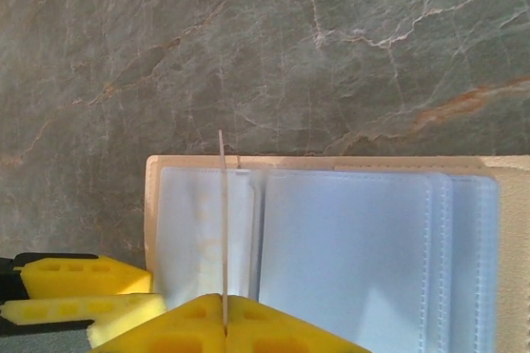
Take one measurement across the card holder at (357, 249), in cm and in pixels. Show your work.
Physical span ≈ 6.2 cm
Opposite edges: (260, 284), (449, 290)
Apparent span = √((449 − 260)² + (290 − 284)²) = 189 px
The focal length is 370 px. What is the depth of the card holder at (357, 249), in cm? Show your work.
Depth = focal length × physical span / apparent span = 370 × 6.2 / 189 = 12.1 cm
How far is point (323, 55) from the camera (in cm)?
13.9
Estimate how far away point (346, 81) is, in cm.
13.2
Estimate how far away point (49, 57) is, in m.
0.31
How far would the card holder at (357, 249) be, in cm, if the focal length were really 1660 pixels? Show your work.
Depth = focal length × physical span / apparent span = 1660 × 6.2 / 189 = 54.5 cm
